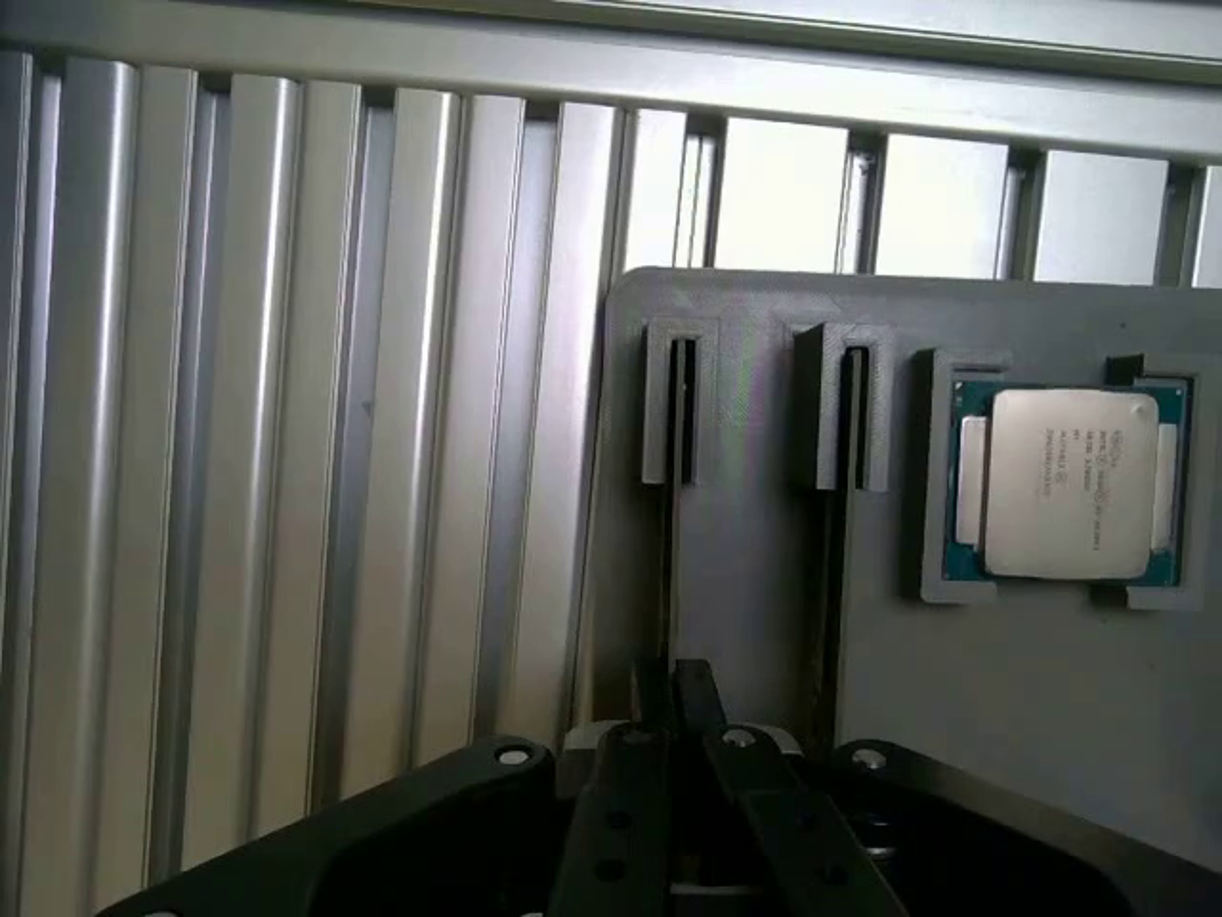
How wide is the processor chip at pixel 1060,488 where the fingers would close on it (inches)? I'd say 1.6 inches.
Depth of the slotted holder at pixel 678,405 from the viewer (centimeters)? Maybe 16.3 centimeters.
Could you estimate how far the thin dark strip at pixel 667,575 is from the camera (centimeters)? Roughly 17.4 centimeters.
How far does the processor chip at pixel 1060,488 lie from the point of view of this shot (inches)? Roughly 6.6 inches from the viewpoint.
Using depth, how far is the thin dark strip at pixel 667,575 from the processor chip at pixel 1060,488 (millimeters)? That's roughly 91 millimeters.
